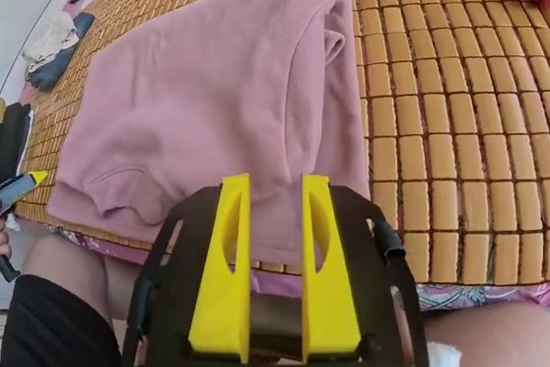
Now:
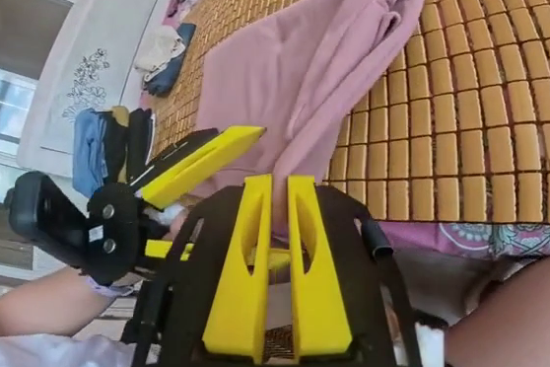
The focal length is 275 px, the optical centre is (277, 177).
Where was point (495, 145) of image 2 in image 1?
[410, 200]
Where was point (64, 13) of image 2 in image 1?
out of view
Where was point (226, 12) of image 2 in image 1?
[129, 7]
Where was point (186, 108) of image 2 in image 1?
[67, 109]
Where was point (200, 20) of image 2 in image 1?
[100, 12]
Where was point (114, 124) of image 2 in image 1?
out of view
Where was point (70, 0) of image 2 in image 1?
out of view
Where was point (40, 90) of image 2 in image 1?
out of view
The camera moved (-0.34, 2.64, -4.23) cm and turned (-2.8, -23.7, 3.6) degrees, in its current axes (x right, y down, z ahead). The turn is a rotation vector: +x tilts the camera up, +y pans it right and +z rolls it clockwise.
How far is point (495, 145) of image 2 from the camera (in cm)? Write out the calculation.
Same point in image 1: (410, 200)
Lens distortion: too large to triangulate
Depth by eye ≈ 18.3 cm
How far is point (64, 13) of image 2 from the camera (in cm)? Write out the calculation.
Same point in image 1: out of view, so can't triangulate
Depth by eye ≈ 110.6 cm
